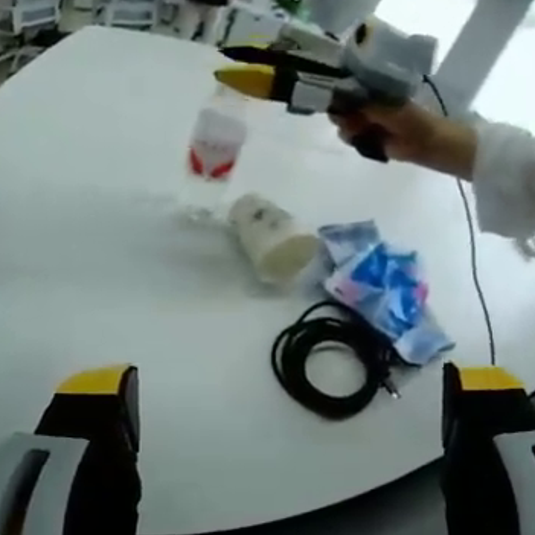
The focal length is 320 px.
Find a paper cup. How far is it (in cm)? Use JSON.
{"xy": [281, 250], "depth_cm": 30.6}
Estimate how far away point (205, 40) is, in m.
2.483
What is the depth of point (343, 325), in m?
0.320
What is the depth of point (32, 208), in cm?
27.3
